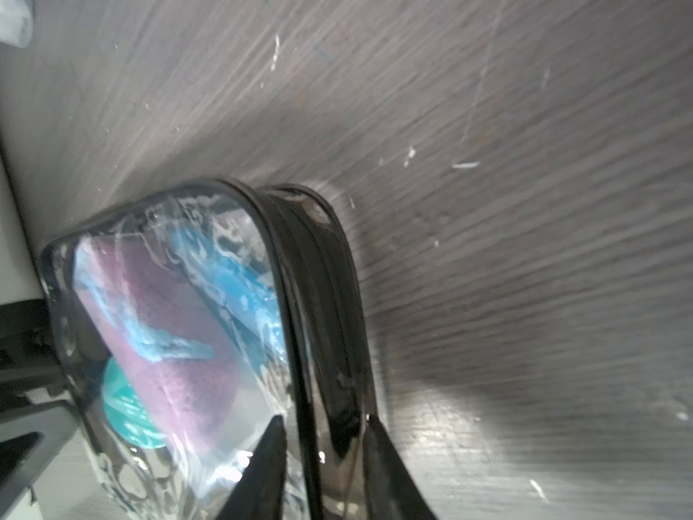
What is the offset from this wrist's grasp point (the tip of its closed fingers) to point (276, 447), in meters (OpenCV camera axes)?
(-0.011, -0.006, -0.022)

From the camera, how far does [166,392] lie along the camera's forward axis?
12.3cm

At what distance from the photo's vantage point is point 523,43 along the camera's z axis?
0.265 ft

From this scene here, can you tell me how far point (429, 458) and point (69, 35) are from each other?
330 mm

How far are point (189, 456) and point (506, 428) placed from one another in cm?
12.5

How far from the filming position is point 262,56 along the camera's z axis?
12.0 cm

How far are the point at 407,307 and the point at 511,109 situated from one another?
64 millimetres

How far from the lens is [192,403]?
0.12 m

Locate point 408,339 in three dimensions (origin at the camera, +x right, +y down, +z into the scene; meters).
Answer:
(0.022, 0.027, 0.108)

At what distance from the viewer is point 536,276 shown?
0.09 meters

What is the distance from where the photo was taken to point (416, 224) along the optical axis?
0.10 m

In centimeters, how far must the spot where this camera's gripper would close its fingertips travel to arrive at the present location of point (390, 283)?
5.0

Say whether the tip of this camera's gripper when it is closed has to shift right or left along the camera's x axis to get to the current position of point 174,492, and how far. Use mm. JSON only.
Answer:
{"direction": "left", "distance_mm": 78}

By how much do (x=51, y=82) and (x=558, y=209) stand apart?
1.153 feet

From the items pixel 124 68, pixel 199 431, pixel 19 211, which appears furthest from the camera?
pixel 19 211

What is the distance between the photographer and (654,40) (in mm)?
70

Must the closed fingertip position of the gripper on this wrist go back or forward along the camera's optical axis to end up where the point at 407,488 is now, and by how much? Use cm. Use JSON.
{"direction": "back", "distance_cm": 2.9}

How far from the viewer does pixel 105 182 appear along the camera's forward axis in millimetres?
201

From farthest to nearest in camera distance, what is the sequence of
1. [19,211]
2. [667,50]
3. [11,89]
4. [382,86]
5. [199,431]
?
[19,211] > [11,89] > [199,431] > [382,86] > [667,50]

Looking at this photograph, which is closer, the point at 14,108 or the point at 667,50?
the point at 667,50

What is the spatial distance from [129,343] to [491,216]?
15.5 centimetres

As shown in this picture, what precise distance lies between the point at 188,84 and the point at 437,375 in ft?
0.56

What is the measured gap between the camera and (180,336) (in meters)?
0.12

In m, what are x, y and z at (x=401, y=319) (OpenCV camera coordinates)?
(0.020, 0.020, 0.108)

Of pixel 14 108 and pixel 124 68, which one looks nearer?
pixel 124 68

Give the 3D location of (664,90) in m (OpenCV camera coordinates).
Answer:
(0.071, -0.036, 0.070)

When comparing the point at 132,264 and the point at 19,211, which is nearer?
the point at 132,264
